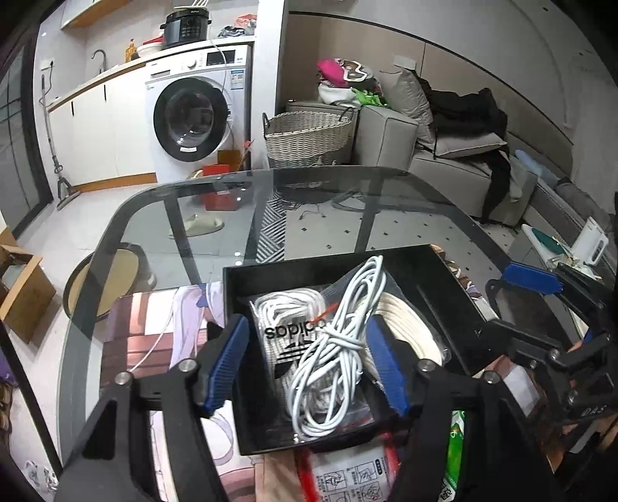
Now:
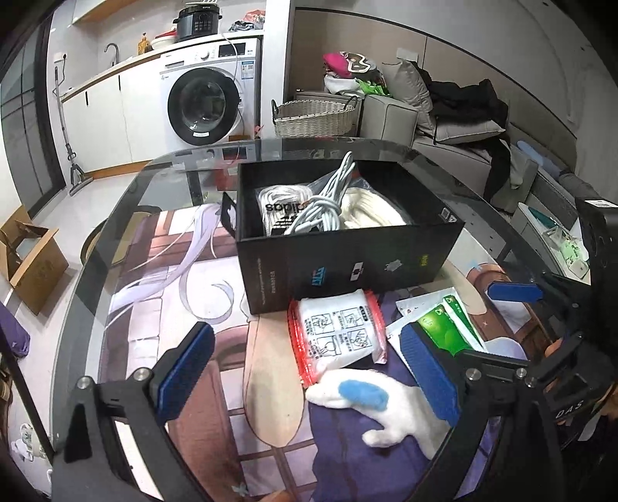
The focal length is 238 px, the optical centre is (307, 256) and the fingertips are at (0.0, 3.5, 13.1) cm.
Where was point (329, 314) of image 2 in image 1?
[343, 471]
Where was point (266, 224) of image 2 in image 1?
[267, 357]
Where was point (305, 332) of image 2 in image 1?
[316, 487]
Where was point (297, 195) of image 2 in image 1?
[305, 308]
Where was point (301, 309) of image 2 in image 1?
[312, 465]
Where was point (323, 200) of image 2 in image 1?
[342, 339]
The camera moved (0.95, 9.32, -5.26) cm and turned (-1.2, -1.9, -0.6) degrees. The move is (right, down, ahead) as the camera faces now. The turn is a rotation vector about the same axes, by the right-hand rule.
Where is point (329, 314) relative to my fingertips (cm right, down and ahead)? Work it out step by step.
In image 1: (343, 471)
Lens distortion: too large to triangulate
Estimated depth ≈ 15.6 cm
Right of the camera = (x − centre x) × depth / focal length = (329 − 307) × 15.6 / 238 = 1.4 cm
Down from the camera = (y − centre y) × depth / focal length = (314 − 256) × 15.6 / 238 = 3.8 cm
Offset = (right, down, depth) − fingertips = (1.4, 3.8, 15.6) − (0.0, 3.5, 13.1) = (1.4, 0.3, 2.5) cm
Would the fingertips close on that exact spot? no
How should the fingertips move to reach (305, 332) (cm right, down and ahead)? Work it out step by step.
In image 1: (316, 487)
Lens distortion: too large to triangulate
Estimated depth ≈ 14.8 cm
Right of the camera ≈ -0.2 cm
Down from the camera ≈ 4.9 cm
Offset = (right, down, depth) − fingertips = (-0.2, 4.9, 14.8) − (0.0, 3.5, 13.1) = (-0.2, 1.4, 1.7) cm
Would the fingertips close on that exact spot? maybe
